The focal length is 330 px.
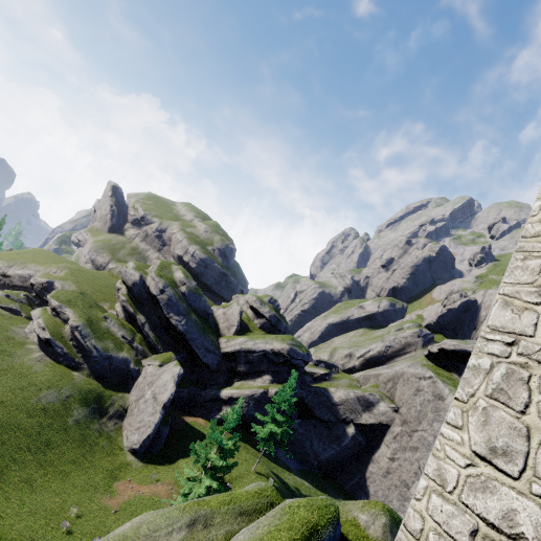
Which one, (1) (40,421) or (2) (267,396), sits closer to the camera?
(1) (40,421)

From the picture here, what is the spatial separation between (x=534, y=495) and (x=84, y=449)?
120ft

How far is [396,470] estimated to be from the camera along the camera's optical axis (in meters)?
41.4

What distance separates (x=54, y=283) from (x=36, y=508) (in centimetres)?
3159

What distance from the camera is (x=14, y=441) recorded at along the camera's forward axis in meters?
27.0

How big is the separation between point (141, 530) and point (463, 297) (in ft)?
243

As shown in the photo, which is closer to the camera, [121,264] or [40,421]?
[40,421]

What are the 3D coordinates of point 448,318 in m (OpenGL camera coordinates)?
(33.42, -8.88, -65.80)

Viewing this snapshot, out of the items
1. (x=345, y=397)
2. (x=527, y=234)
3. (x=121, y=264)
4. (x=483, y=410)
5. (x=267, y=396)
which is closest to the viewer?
(x=483, y=410)

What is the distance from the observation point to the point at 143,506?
1089 inches

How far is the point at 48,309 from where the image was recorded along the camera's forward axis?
40.3 metres

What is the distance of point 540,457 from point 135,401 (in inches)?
1605

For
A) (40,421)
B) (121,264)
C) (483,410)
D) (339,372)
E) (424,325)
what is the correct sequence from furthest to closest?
(424,325)
(121,264)
(339,372)
(40,421)
(483,410)

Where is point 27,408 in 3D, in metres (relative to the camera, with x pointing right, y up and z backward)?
(-21.82, -12.30, -29.85)

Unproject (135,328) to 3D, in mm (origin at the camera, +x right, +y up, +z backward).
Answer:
(-18218, -7613, -44653)

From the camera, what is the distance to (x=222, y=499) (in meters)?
7.93

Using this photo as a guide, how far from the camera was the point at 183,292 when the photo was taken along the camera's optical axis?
45.1 m

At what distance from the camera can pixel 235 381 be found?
146 ft

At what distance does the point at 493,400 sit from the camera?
146 inches

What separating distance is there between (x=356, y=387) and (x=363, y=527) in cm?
4298

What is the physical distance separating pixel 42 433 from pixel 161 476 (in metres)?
11.2

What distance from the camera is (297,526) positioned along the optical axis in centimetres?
674
